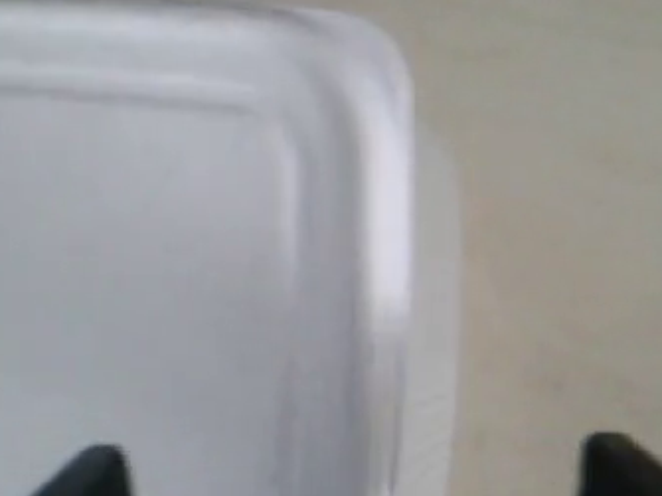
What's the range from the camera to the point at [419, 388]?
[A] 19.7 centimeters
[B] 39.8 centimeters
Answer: A
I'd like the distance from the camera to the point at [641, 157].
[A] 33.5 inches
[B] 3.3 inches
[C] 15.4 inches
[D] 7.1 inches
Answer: D
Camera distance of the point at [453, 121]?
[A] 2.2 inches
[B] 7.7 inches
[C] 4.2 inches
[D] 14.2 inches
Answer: B
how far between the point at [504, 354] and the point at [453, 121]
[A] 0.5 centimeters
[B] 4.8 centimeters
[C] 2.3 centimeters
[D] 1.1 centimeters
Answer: B
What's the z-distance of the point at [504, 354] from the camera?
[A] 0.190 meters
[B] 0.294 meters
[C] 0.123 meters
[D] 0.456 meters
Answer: A
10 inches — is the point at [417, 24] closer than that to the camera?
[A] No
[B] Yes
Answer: B
